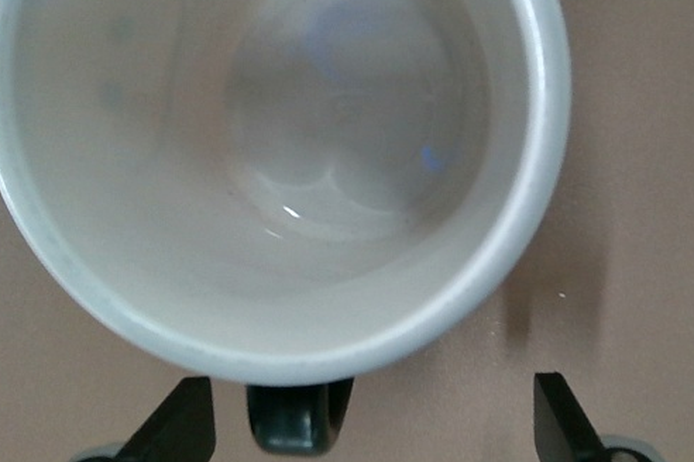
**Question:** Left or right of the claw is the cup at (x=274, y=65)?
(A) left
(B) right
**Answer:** A

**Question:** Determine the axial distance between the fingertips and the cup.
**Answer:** 1.5 centimetres

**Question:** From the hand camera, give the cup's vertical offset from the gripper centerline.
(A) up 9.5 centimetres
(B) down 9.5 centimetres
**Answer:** A

